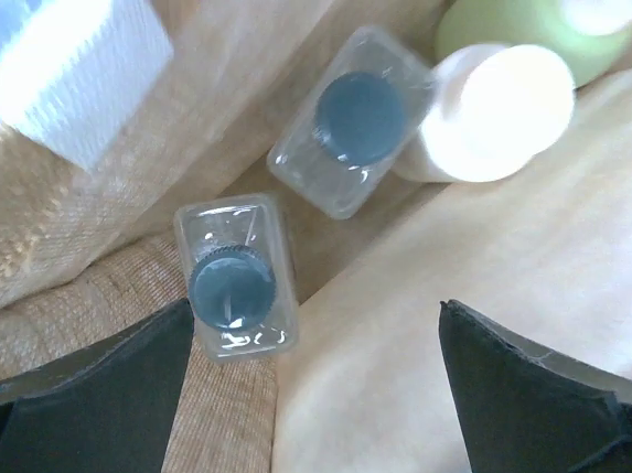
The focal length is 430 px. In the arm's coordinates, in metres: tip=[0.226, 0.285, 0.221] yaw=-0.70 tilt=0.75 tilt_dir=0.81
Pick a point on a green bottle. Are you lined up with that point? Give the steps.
Green bottle: at (518, 28)
Where the gripper would land if lowered straight down: (303, 252)
Offset right in the picture ≈ 0.110 m
Offset up in the picture ≈ 0.128 m
Picture right, in the arm's axes = (cos(yaw), sin(yaw)) = (cos(-0.70), sin(-0.70)) = (0.765, -0.644)
Picture up, in the arm's axes = (-sin(yaw), cos(yaw)) = (0.644, 0.765)
Move = offset right × picture right + offset up × picture up = 0.110 × (0.765, -0.644) + 0.128 × (0.644, 0.765) = (0.167, 0.027) m
Goal = tip + move = (0.226, 0.285) + (0.167, 0.027) = (0.393, 0.312) m
Length of the move = √(0.167² + 0.027²) = 0.169 m
Lined up (within 0.02 m)? 0.169 ≥ 0.02, so no
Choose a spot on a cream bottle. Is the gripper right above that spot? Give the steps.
Cream bottle: at (494, 111)
Where the gripper would land if lowered straight down: (303, 252)
Offset right in the picture ≈ 0.082 m
Offset up in the picture ≈ 0.078 m
Picture right, in the arm's axes = (cos(yaw), sin(yaw)) = (cos(-0.70), sin(-0.70)) = (0.765, -0.644)
Picture up, in the arm's axes = (-sin(yaw), cos(yaw)) = (0.644, 0.765)
Move = offset right × picture right + offset up × picture up = 0.082 × (0.765, -0.644) + 0.078 × (0.644, 0.765) = (0.113, 0.007) m
Goal = tip + move = (0.226, 0.285) + (0.113, 0.007) = (0.339, 0.292) m
Length of the move = √(0.113² + 0.007²) = 0.113 m
Lined up (within 0.02 m)? 0.113 ≥ 0.02, so no
